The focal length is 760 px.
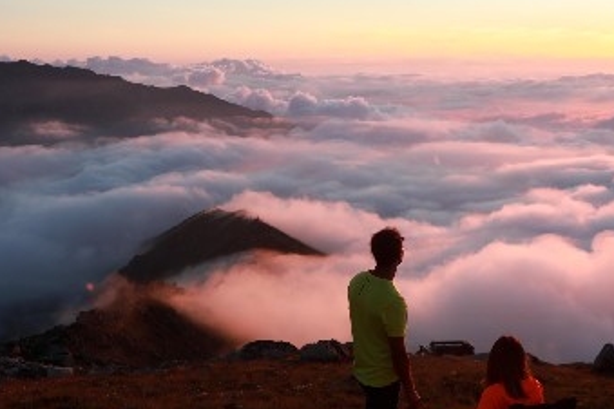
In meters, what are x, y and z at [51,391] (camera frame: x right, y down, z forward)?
(-6.91, 5.11, 20.09)

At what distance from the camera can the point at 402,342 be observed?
884 cm

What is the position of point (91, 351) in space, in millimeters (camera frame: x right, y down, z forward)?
(-20494, 14164, 70861)

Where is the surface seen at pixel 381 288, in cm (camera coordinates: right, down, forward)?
(86, 101, 892)

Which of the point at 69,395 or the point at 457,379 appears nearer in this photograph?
the point at 69,395

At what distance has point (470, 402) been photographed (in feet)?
62.7

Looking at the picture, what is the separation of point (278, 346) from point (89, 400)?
63.2 feet

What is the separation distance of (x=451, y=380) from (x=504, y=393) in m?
14.1

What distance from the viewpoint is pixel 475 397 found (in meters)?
19.8

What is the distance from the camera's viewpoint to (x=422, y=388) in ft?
67.7

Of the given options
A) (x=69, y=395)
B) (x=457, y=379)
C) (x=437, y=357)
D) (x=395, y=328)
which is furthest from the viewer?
(x=437, y=357)

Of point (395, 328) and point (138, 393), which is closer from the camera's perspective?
point (395, 328)

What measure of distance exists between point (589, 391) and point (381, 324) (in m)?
14.9

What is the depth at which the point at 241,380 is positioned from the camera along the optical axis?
22585mm

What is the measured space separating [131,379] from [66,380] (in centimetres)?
258

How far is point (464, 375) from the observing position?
905 inches

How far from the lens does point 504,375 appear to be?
27.0 ft

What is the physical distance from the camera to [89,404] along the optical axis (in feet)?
54.7

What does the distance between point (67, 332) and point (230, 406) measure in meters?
60.7

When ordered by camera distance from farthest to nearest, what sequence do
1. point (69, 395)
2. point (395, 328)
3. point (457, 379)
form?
point (457, 379)
point (69, 395)
point (395, 328)

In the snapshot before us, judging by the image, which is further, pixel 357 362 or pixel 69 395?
pixel 69 395

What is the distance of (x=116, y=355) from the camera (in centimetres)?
7454

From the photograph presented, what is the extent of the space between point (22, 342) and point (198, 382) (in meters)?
46.3
